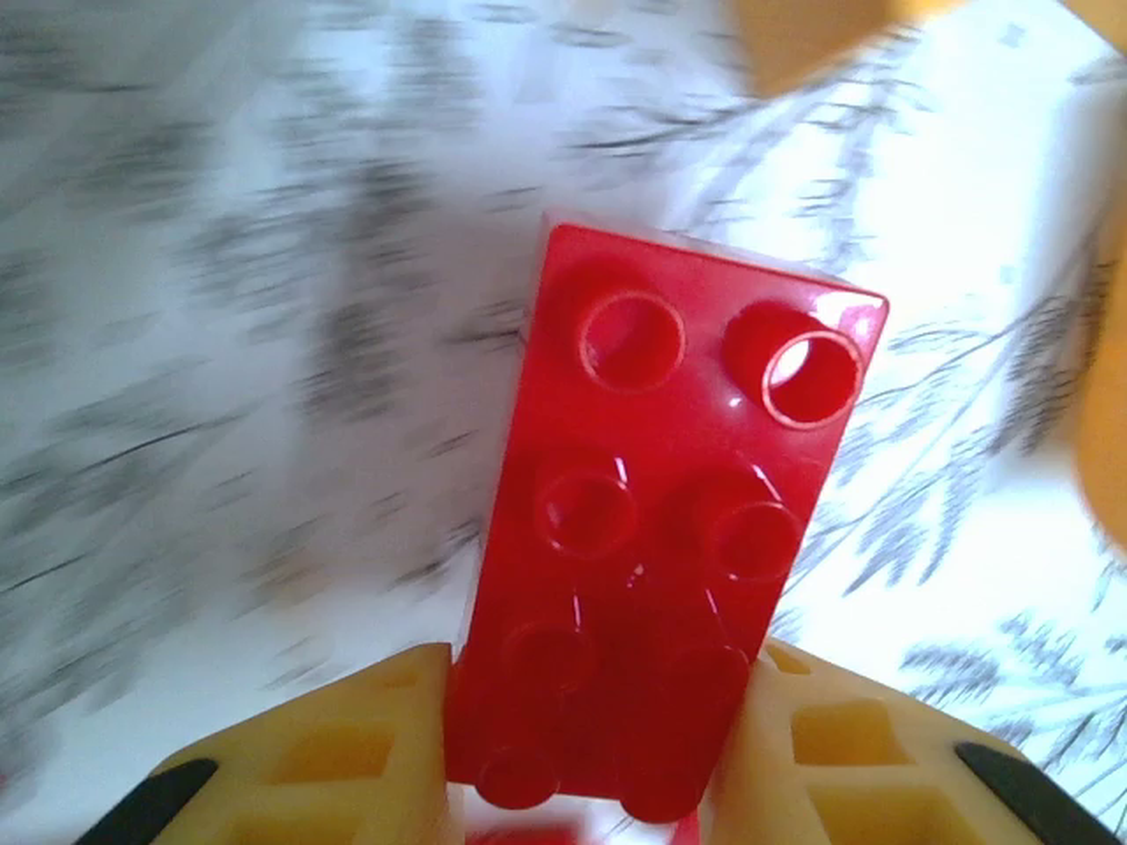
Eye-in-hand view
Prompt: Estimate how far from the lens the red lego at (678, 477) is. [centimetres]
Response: roughly 6.5 centimetres

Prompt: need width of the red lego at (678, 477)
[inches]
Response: roughly 1.1 inches

